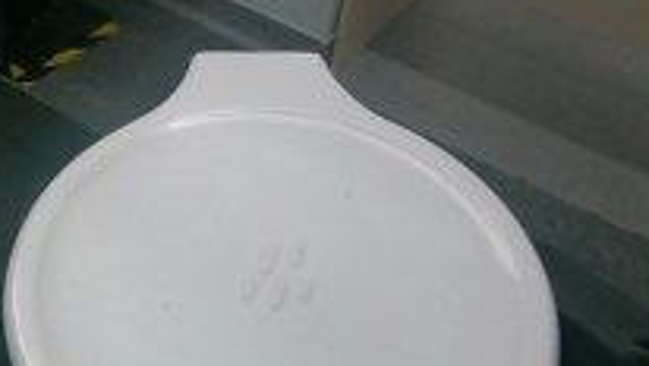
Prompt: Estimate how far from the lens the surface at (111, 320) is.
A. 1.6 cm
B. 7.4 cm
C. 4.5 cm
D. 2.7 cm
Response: B

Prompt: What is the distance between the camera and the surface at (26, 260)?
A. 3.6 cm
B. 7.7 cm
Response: B

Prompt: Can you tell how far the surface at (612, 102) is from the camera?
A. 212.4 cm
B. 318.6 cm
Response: A

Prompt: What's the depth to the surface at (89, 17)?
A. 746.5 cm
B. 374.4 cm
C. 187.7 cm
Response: C

